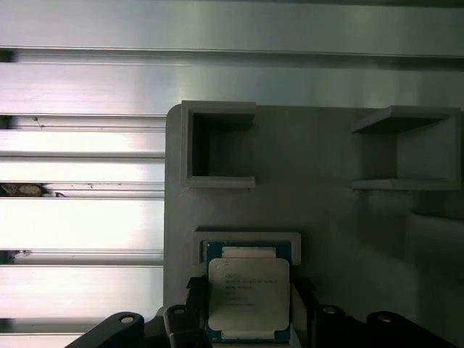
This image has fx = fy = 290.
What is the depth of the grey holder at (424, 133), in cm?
13.3
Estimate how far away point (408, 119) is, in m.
0.133
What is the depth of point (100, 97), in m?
0.169
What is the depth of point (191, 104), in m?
0.127
